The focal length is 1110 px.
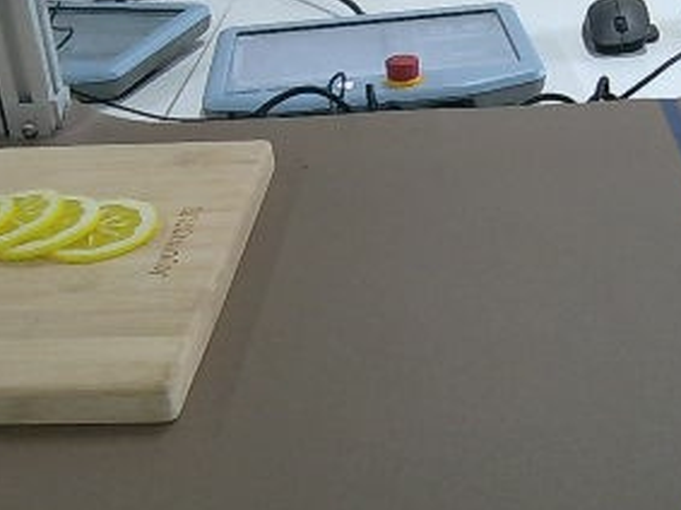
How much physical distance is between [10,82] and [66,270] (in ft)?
0.675

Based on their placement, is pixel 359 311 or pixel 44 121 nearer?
pixel 359 311

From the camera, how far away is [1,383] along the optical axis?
43.3cm

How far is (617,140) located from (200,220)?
0.806 feet

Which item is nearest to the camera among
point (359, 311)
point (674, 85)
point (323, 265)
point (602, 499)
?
point (602, 499)

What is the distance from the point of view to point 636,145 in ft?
2.030

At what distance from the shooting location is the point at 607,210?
554 millimetres

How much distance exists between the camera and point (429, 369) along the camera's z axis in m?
0.444

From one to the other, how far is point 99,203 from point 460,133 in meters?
0.219

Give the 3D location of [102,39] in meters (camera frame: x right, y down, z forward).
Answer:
(-0.237, -0.215, 1.130)

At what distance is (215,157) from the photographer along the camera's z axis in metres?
0.610

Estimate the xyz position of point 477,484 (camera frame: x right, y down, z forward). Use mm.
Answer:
(47, 79, 380)

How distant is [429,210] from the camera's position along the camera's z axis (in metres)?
0.571

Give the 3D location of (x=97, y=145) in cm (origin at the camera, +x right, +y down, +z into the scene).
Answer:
(-13.7, -6.2, 63.7)

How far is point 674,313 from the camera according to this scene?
0.463m

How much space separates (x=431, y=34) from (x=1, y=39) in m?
0.504

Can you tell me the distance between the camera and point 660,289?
0.482 meters

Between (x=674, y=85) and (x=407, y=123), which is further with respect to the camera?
(x=674, y=85)

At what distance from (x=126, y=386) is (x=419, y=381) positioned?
11.3cm

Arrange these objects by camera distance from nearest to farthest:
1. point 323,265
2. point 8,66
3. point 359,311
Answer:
point 359,311 → point 323,265 → point 8,66

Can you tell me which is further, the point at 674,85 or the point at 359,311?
the point at 674,85

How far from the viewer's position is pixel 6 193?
59.1 cm

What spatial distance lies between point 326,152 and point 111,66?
0.473m
